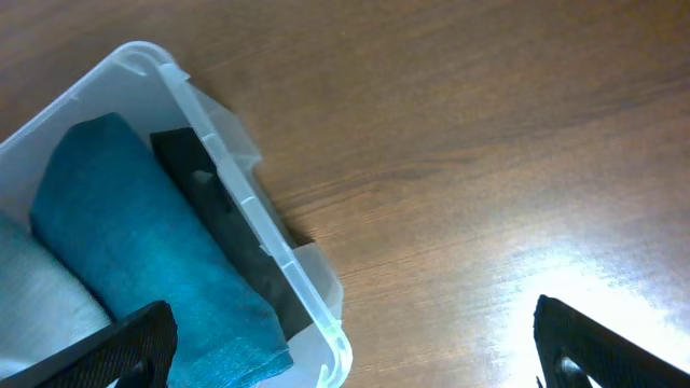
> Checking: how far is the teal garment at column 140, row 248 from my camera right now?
24.7 centimetres
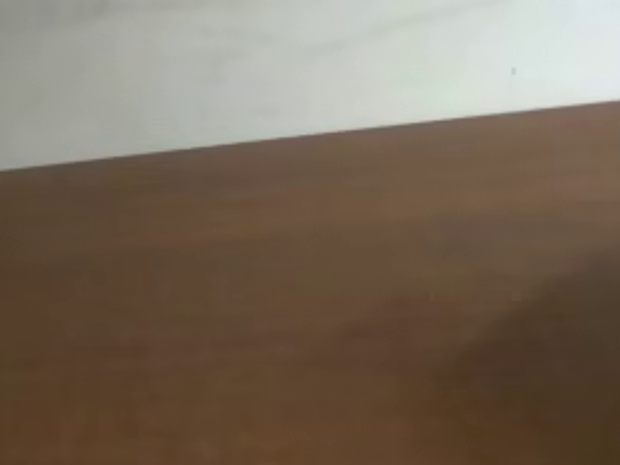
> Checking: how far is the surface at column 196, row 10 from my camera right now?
58.2 centimetres
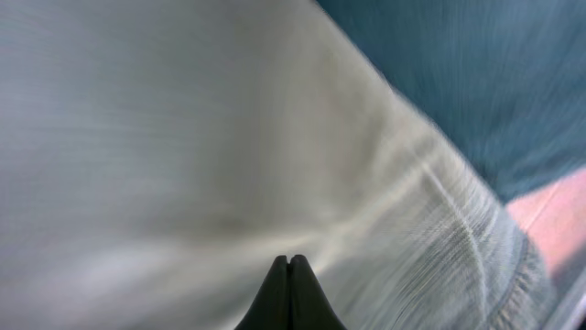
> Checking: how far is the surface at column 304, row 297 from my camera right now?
6.7 centimetres
